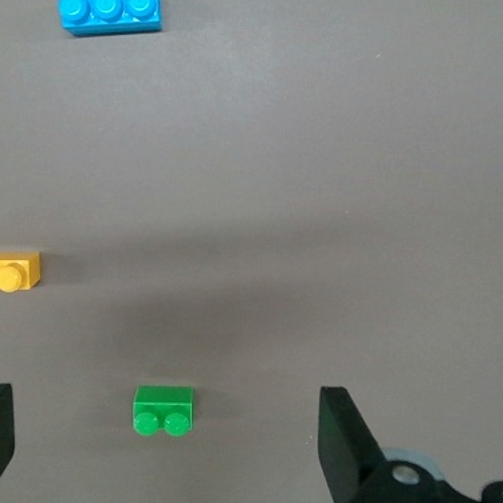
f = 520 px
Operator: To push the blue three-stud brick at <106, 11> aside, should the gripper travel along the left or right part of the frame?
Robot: left
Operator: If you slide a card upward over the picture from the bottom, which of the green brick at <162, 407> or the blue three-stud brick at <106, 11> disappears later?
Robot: the blue three-stud brick
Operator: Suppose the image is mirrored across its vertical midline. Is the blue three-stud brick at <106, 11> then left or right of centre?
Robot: right
